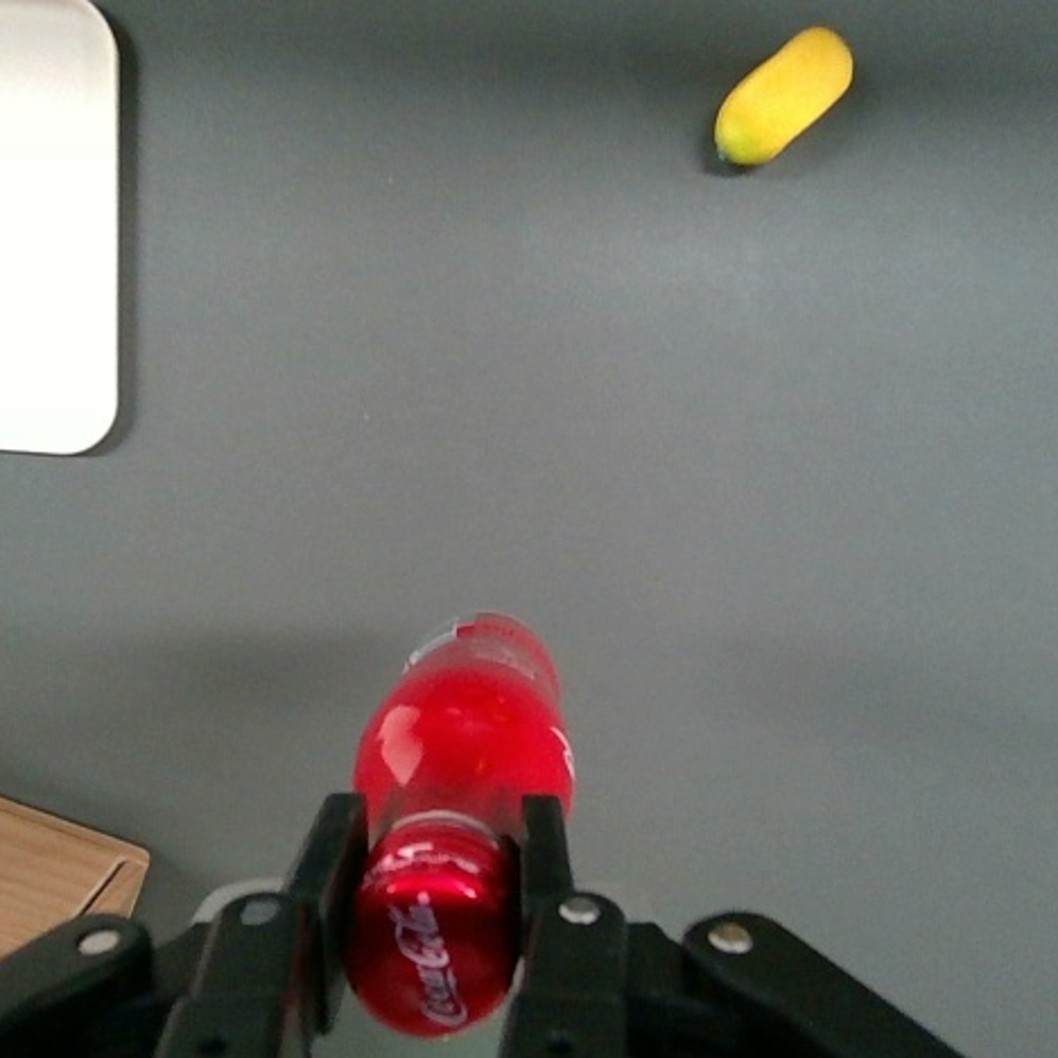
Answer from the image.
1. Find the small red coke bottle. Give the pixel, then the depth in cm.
(x=460, y=792), 15.3 cm
